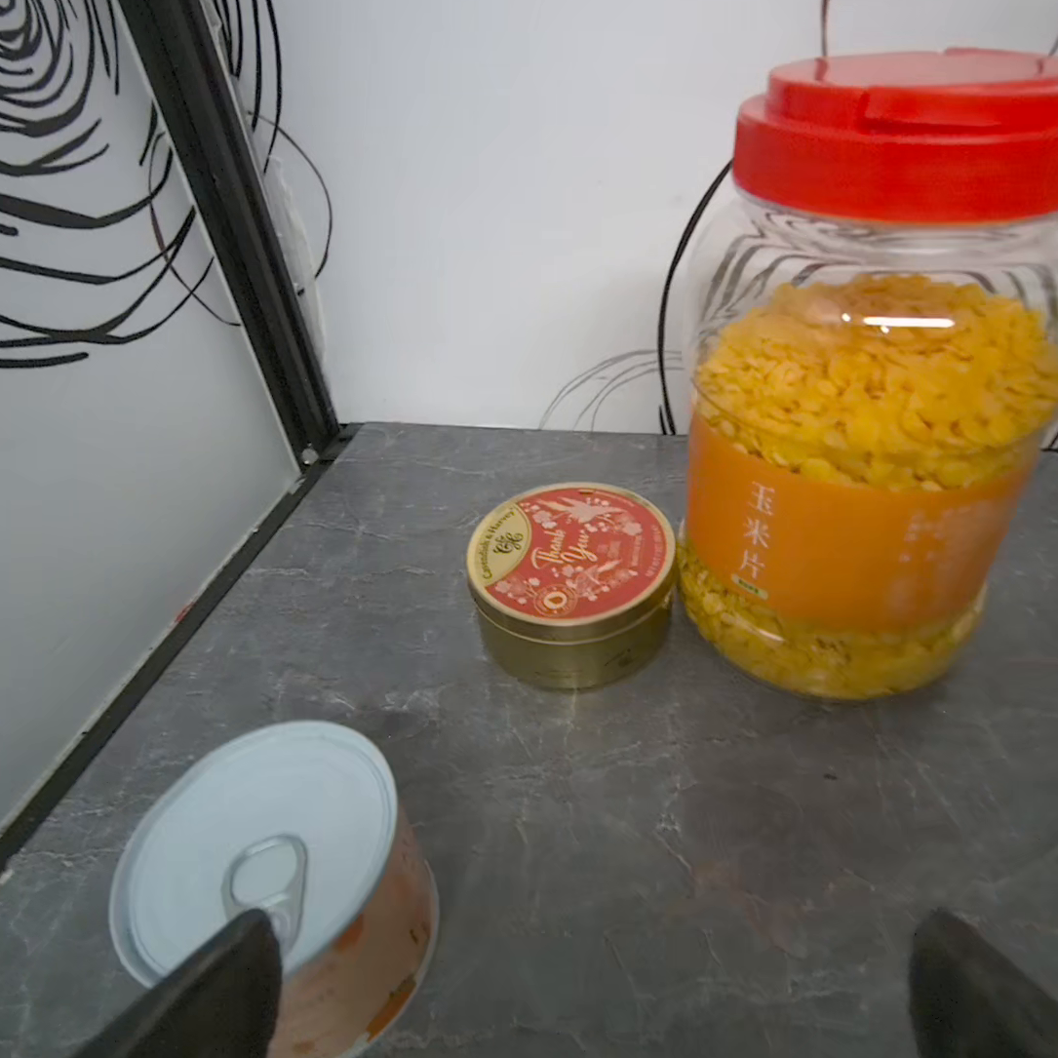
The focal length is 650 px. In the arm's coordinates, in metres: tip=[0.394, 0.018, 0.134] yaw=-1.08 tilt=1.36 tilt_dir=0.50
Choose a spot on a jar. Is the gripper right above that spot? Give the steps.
Jar: pixel (899, 280)
Going straight down, the gripper lands: below the picture
Error right in the picture ≈ 0.090 m
Error up in the picture ≈ 0.152 m
Picture right, in the arm's axes = (cos(yaw), sin(yaw)) = (cos(-1.08), sin(-1.08)) = (0.471, -0.882)
Picture up, in the arm's axes = (-sin(yaw), cos(yaw)) = (0.882, 0.471)
Move = error right × picture right + error up × picture up = 0.090 × (0.471, -0.882) + 0.152 × (0.882, 0.471) = (0.176, -0.008) m
New position = tip + move = (0.394, 0.018) + (0.176, -0.008) = (0.570, 0.010) m
Length of the move = √(0.176² + (-0.008)²) = 0.176 m
Lined up (within 0.02 m)? 0.176 ≥ 0.02, so no
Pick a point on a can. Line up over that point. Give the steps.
Can: pixel (574, 548)
Going straight down, the gripper lands: below the picture
Error right in the picture ≈ -0.014 m
Error up in the picture ≈ 0.197 m
Picture right, in the arm's axes = (cos(yaw), sin(yaw)) = (cos(-1.08), sin(-1.08)) = (0.471, -0.882)
Picture up, in the arm's axes = (-sin(yaw), cos(yaw)) = (0.882, 0.471)
Move = error right × picture right + error up × picture up = -0.014 × (0.471, -0.882) + 0.197 × (0.882, 0.471) = (0.167, 0.105) m
New position = tip + move = (0.394, 0.018) + (0.167, 0.105) = (0.561, 0.123) m
Length of the move = √(0.167² + 0.105²) = 0.197 m
Already lined up (within 0.02 m)? 0.197 ≥ 0.02, so no
